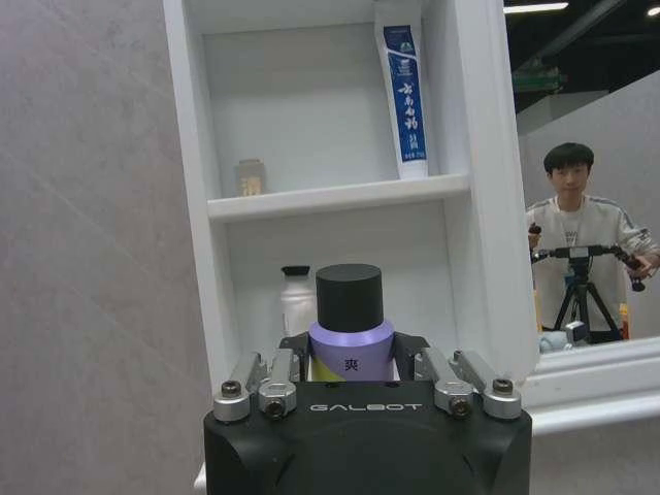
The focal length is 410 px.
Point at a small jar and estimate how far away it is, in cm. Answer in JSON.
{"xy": [249, 178], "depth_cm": 43.0}
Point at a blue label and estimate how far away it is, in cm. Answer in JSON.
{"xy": [402, 89], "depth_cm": 45.1}
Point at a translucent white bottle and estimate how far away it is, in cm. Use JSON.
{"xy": [297, 300], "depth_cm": 43.1}
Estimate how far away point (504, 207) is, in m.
0.395
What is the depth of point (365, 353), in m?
0.200
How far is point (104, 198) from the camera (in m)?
0.487
